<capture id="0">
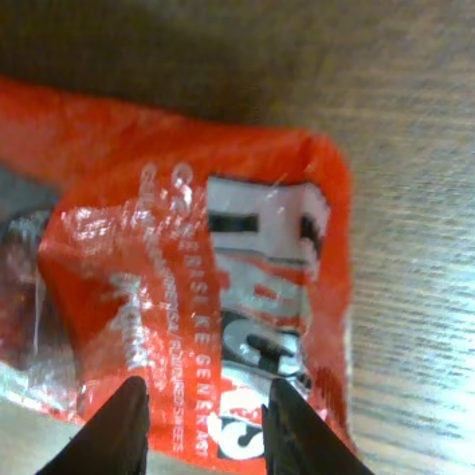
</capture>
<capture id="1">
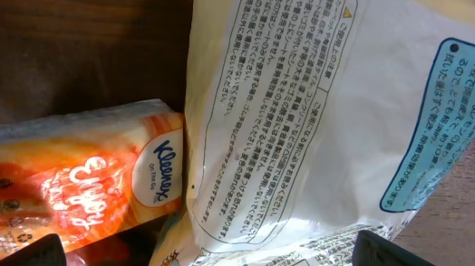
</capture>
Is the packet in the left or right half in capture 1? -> left
